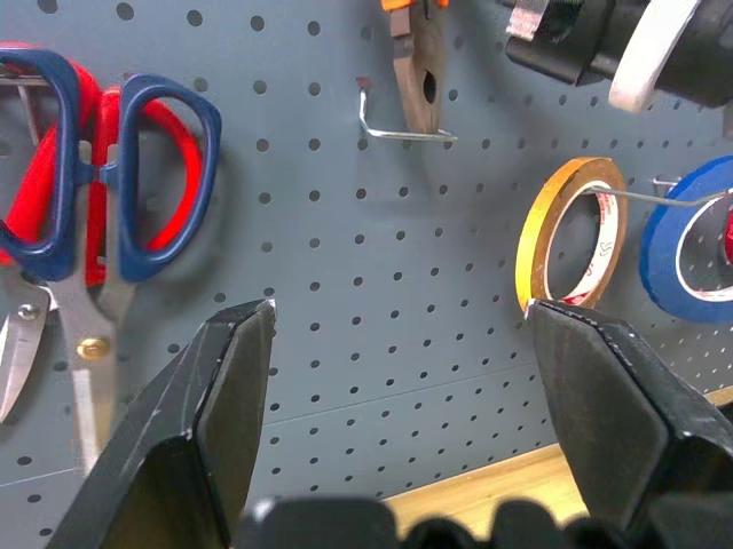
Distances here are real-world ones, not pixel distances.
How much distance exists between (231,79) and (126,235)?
0.079 metres

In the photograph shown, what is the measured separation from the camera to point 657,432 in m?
0.064

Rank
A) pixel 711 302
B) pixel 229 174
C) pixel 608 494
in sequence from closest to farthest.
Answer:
pixel 608 494 → pixel 229 174 → pixel 711 302

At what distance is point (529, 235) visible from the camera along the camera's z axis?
24.3cm

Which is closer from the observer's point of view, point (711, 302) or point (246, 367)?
point (246, 367)

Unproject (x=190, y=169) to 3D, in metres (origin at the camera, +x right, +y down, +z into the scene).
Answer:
(-0.073, -0.045, 0.188)

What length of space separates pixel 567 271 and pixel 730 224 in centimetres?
15.8

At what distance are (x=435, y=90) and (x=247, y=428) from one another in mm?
178

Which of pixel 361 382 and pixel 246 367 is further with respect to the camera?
pixel 361 382

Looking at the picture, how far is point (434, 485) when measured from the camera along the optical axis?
345 millimetres

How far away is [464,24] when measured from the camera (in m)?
0.218

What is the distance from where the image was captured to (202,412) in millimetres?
65

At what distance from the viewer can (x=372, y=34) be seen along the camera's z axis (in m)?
0.205

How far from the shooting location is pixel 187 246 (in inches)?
8.24

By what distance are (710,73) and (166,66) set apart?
0.192 meters

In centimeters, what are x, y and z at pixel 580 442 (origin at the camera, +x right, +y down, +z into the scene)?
(4.0, 3.1, 8.4)

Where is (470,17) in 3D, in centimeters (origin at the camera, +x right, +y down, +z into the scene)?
(5.1, -12.7, 21.9)

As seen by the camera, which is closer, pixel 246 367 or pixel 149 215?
pixel 246 367

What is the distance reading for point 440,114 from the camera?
221 millimetres

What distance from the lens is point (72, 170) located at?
16.3cm

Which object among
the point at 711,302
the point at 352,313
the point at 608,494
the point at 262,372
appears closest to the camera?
the point at 608,494

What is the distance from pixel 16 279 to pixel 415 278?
190 mm

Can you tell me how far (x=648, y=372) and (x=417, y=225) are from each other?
0.617 ft
